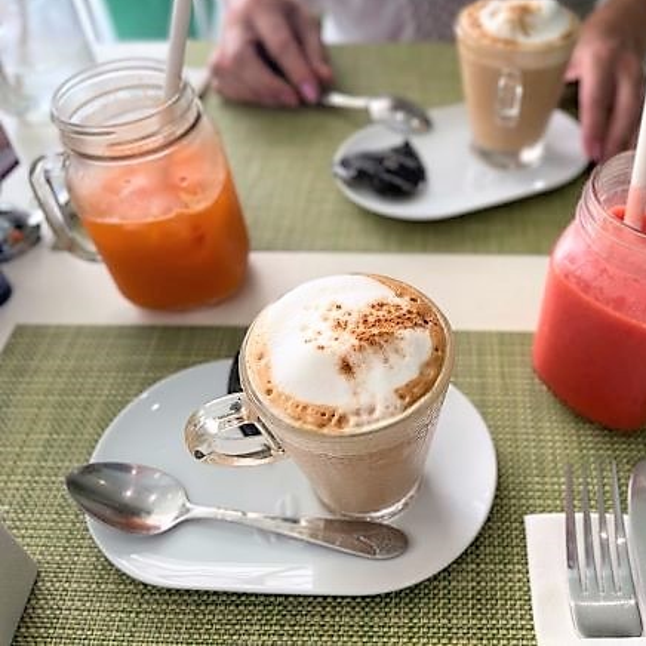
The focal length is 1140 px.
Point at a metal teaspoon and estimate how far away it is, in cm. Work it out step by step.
Pixel: (174, 507)
Opposite edges: (67, 483), (405, 545)
Apparent span = sqrt((405 - 67)^2 + (545 - 483)^2) = 344 px
True span: about 15.0 cm
Depth = focal length * true span / apparent span = 1140 * 15.0 / 344 = 49.7 cm
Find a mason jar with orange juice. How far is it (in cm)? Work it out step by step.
Pixel: (144, 187)
Opposite edges: (82, 74), (206, 302)
Apparent span = sqrt((206 - 82)^2 + (302 - 74)^2) = 260 px
True span: about 13.0 cm
Depth = focal length * true span / apparent span = 1140 * 13.0 / 260 = 57.0 cm
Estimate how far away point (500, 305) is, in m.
0.607
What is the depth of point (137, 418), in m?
0.536
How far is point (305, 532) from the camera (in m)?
0.492
